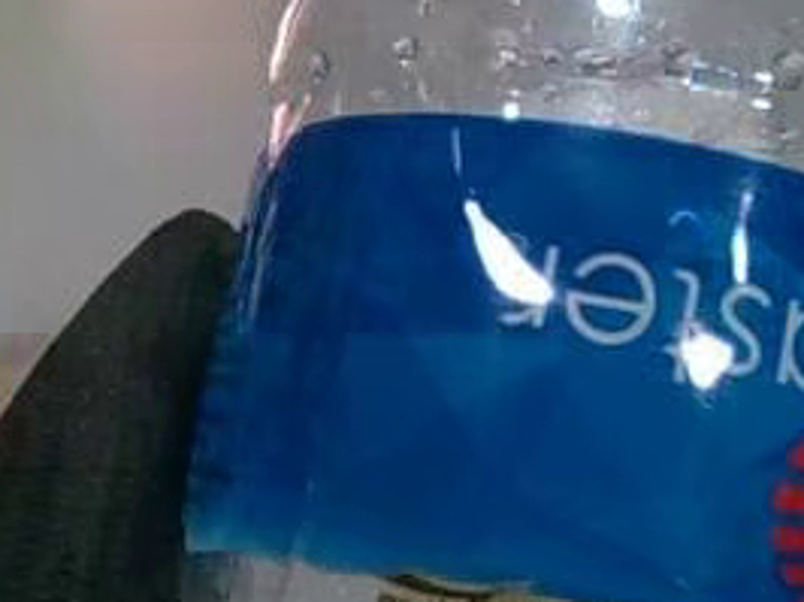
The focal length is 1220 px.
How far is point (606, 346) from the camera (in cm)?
6.4
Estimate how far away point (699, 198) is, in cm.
6.6
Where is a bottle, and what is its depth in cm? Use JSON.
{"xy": [569, 422], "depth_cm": 6.4}
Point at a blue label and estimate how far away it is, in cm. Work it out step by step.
Pixel: (542, 355)
Edge pixels: (536, 591), (631, 135)
Span in the image = √((631 - 536)² + (591 - 135)²) = 466 px
Actual span ≈ 2.5 cm
Distance from the camera = focal length × actual span / span in the image = 1220 × 2.5 / 466 = 6.5 cm
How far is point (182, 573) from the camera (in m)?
0.073
